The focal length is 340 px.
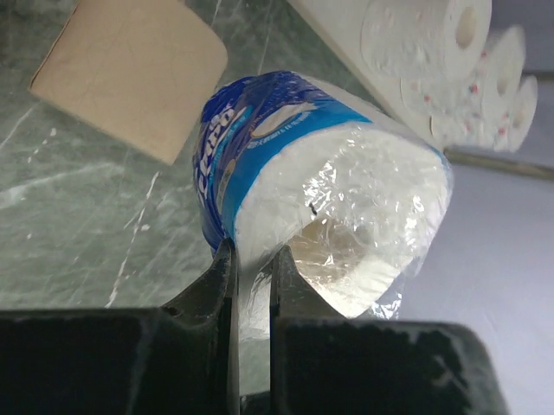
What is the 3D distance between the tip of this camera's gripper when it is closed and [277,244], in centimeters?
3.2

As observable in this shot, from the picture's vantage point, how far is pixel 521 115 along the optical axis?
0.495 m

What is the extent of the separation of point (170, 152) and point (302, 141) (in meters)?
0.187

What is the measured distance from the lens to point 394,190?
12.4 cm

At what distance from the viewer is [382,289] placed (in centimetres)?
14.7

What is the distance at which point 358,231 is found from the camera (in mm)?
129

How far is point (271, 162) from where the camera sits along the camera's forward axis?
10.7 cm

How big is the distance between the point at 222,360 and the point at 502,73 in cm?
49.1

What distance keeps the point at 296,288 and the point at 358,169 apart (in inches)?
1.92

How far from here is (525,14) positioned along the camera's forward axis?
52.4cm

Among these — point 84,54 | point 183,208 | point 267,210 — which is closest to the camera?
point 267,210

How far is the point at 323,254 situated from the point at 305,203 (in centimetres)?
2.9

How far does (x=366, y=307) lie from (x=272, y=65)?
34.3 cm

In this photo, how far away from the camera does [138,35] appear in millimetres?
229

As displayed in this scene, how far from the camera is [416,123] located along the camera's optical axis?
20.88 inches

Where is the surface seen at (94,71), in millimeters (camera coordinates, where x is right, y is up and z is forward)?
(-121, 93, 224)

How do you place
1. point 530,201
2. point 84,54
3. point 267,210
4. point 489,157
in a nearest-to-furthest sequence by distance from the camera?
point 267,210 → point 84,54 → point 489,157 → point 530,201

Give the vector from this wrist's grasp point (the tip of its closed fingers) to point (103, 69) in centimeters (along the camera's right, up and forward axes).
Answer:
(-11.7, 11.3, 7.5)

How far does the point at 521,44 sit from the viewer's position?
41.7 centimetres

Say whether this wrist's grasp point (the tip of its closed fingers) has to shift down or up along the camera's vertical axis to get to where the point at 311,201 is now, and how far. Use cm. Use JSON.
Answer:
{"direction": "up", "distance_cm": 2.1}

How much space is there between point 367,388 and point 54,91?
0.876 ft

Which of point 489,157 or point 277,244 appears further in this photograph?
point 489,157

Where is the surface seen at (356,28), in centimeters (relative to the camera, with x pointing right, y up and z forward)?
(9.4, 21.2, 39.3)

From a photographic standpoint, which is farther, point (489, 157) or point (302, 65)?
point (489, 157)

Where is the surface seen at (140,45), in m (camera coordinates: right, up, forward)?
(-0.093, 0.113, 0.230)

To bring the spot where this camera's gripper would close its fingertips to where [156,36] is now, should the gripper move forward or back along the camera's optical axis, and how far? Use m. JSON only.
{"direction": "forward", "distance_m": 0.084}

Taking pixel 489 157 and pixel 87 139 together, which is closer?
pixel 87 139
